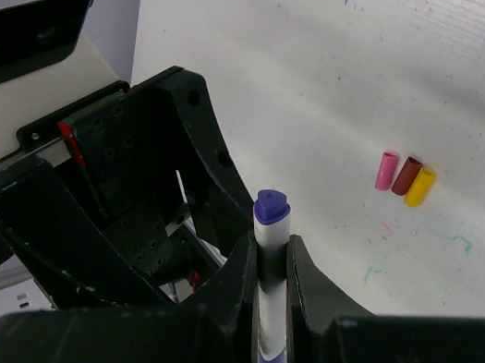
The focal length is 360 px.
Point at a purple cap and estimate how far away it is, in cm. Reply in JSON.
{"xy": [272, 208], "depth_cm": 12.7}
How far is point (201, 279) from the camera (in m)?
0.522
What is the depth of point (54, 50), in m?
0.131
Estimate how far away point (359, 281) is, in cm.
34.1
